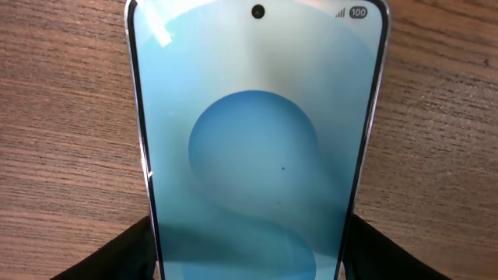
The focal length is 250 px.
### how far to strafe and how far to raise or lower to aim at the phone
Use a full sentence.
You point straight at the phone after moving 0.00 m to the right and 0.06 m up.

